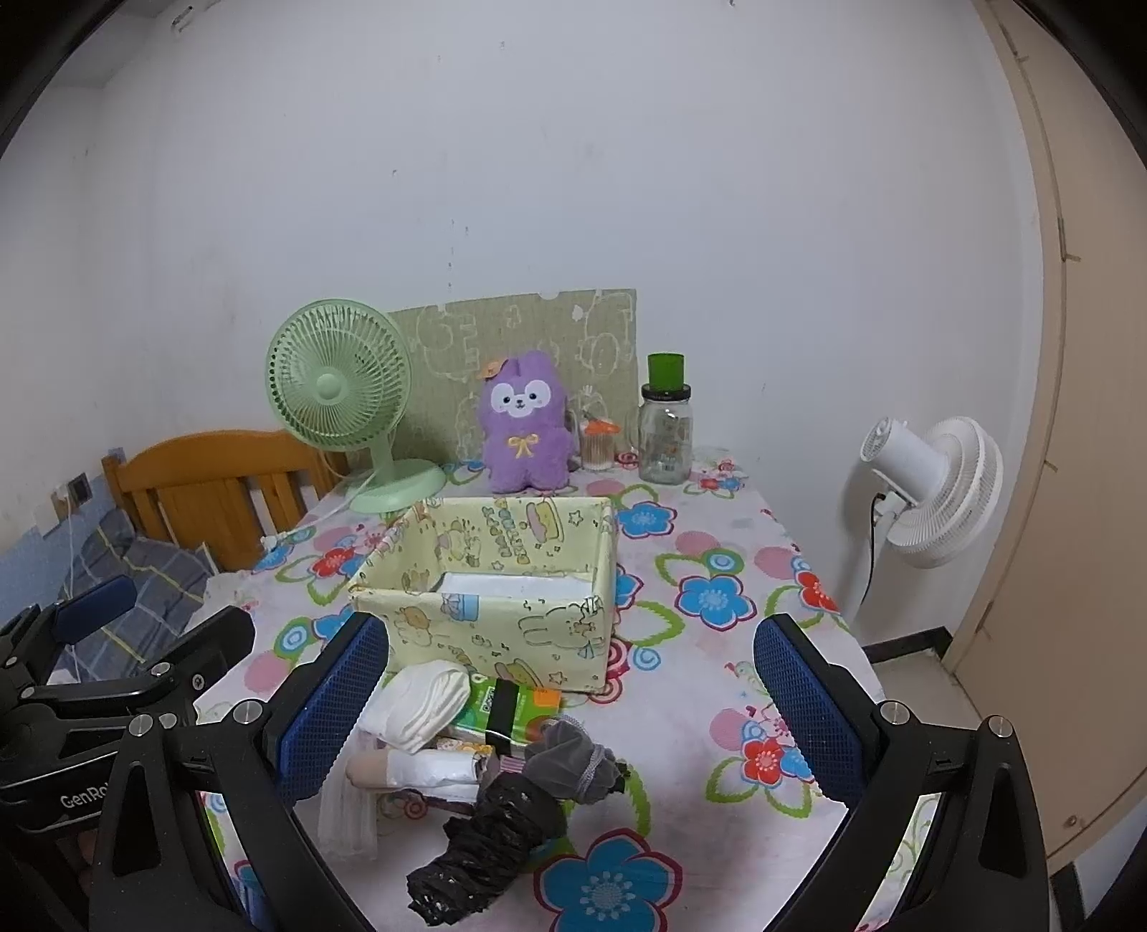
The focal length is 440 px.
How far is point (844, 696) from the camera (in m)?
0.07
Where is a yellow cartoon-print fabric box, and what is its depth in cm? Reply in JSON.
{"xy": [531, 642], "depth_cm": 29.7}
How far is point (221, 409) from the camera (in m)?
0.74
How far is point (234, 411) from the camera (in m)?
0.75
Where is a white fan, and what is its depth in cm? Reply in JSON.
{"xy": [945, 477], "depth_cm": 55.0}
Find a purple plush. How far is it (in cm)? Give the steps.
Pixel: (527, 448)
Opposite edges: (483, 427), (564, 417)
Apparent size = sqrt((564 - 483)**2 + (427 - 417)**2) = 82 px
Physical size ~ 12.5 cm
Distance from the camera = focal length * physical size / apparent size = 440 * 12.5 / 82 = 67.1 cm
